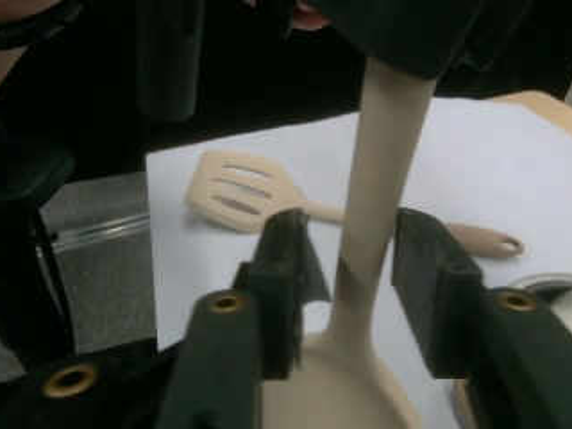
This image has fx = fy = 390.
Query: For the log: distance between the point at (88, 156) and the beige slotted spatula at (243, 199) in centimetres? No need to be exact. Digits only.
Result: 104
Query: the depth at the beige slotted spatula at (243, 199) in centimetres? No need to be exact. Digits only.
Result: 39
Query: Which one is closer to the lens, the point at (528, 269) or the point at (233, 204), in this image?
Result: point at (528, 269)
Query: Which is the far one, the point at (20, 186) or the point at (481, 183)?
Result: point at (481, 183)
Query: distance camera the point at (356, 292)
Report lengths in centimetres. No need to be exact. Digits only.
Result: 12
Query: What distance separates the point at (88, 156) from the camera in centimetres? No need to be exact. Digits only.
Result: 124
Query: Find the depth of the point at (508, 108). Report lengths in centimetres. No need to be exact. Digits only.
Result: 51
